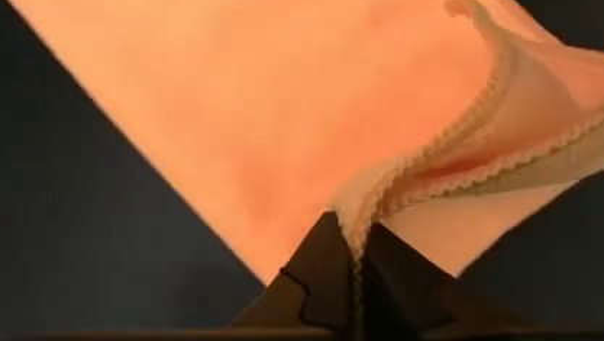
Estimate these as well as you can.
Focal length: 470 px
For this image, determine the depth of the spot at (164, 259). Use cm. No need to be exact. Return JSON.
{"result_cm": 18}
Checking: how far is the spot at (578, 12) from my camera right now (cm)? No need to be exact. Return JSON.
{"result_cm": 20}
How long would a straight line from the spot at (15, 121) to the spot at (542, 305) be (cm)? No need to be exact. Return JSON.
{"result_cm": 22}
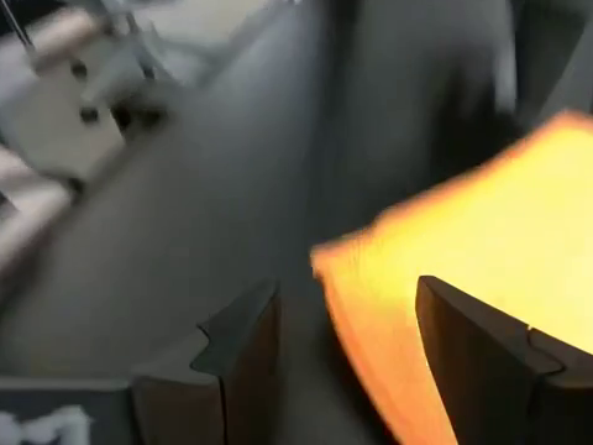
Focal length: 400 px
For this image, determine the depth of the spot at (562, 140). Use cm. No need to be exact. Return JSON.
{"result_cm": 17}
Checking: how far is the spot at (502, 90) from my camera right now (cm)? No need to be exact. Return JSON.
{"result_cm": 20}
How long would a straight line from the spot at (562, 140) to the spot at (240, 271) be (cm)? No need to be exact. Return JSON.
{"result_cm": 15}
